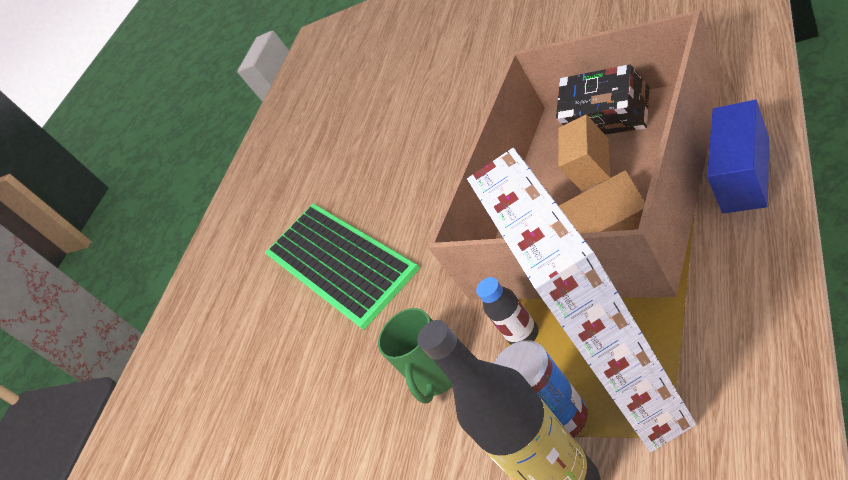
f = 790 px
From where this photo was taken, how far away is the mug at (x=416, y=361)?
99.1 cm
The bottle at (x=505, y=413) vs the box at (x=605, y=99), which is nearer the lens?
The bottle
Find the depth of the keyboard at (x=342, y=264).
131.3 cm
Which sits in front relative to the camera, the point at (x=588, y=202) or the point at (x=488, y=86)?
The point at (x=588, y=202)
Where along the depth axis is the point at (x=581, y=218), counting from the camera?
105.0 cm
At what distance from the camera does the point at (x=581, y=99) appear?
115.7 cm
